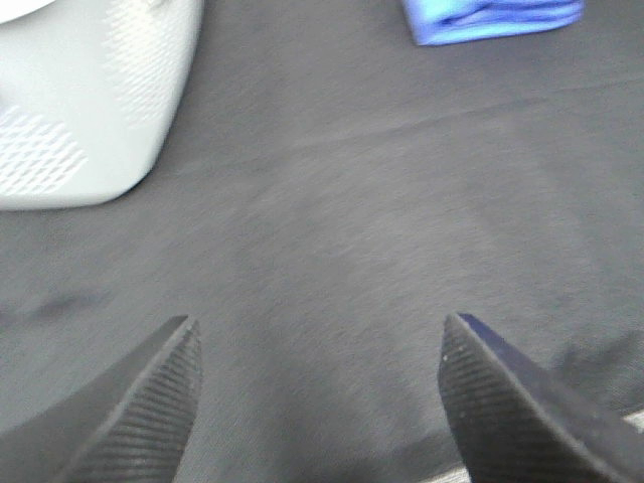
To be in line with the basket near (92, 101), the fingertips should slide 14.8 centimetres to the left.
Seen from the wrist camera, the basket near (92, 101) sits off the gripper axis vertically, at 2.8 centimetres up.
